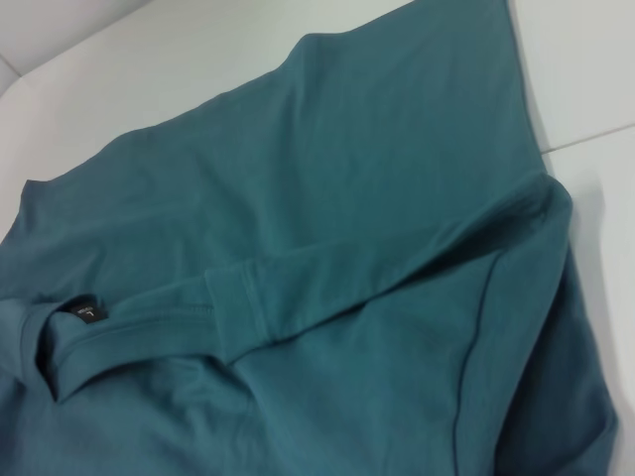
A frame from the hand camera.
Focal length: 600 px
Operator: Compute the depth of the sleeve cuff located at (232, 297) in camera coordinates. Give it in cm.
Robot: About 37.1 cm.
Operator: distance camera point (573, 356)
Give it in cm.
Robot: 24.4 cm.
Operator: Report the point-to-point distance between point (611, 226) and the sleeve cuff located at (232, 297). Give it in cm.
Robot: 21.4 cm
Operator: For the log: distance between point (318, 247) and point (77, 132)? Give it in cm.
Robot: Just about 49.1 cm.
Operator: Depth-wise, point (461, 288) or point (318, 247): which comes first?
Robot: Point (461, 288), by the look of it.
Operator: Camera distance of point (578, 184)? Give it in cm.
Robot: That's 29.7 cm.
Operator: What's the camera depth reading for point (616, 394)? Give it in cm.
Robot: Approximately 22.7 cm.
